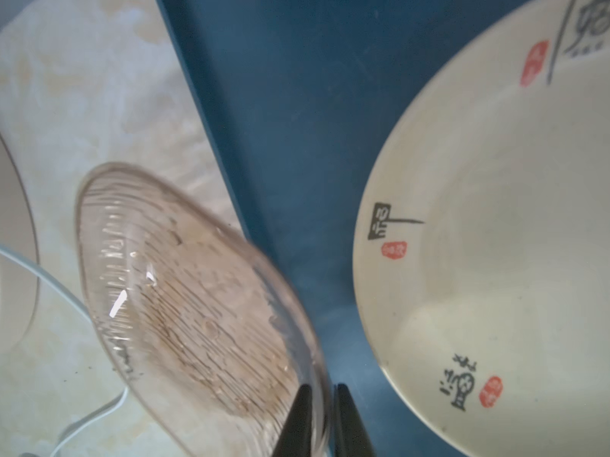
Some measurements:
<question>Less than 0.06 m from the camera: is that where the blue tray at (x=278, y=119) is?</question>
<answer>no</answer>
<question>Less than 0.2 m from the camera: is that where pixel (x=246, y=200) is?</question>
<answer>yes</answer>
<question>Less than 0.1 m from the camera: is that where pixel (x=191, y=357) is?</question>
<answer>no</answer>
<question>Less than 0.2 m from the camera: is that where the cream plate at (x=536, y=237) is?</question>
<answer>yes</answer>
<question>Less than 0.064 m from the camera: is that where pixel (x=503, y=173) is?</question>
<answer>no</answer>
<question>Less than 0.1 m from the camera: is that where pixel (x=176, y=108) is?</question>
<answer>no</answer>
